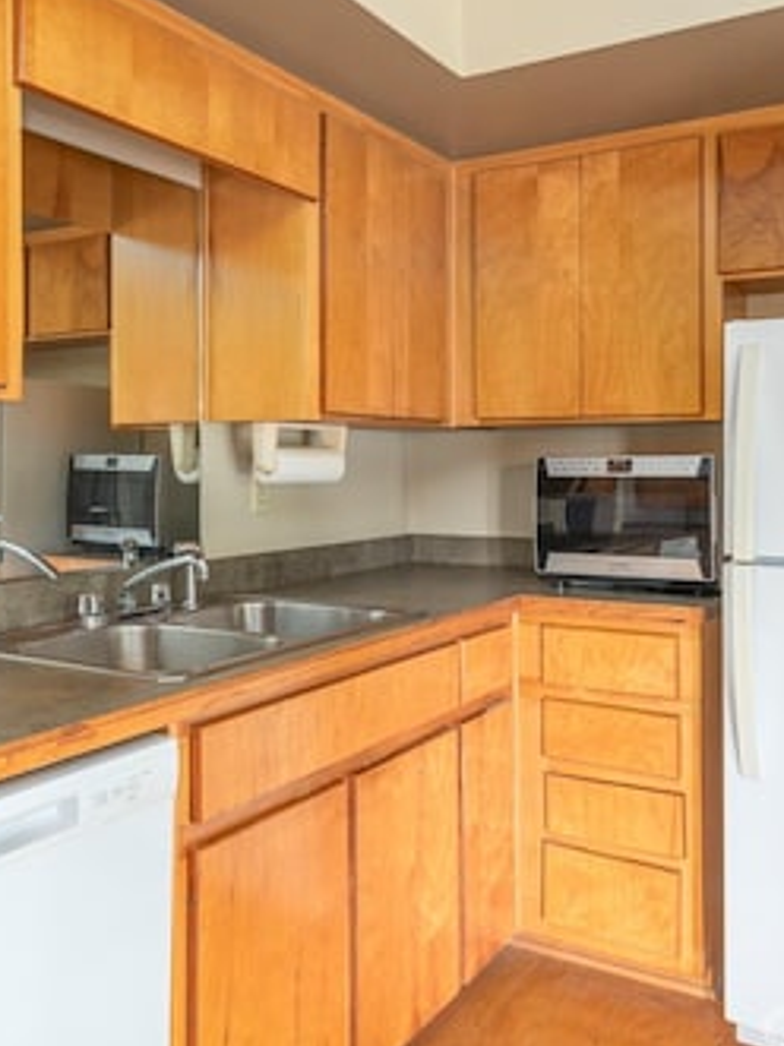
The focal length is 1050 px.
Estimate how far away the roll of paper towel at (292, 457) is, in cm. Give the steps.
Opposite edges: (250, 453), (346, 453)
Real span ≈ 25.3 cm
Span in pixels = 346 - 250 = 96 px
Depth = focal length * real span / span in pixels = 1050 * 25.3 / 96 = 276.7 cm
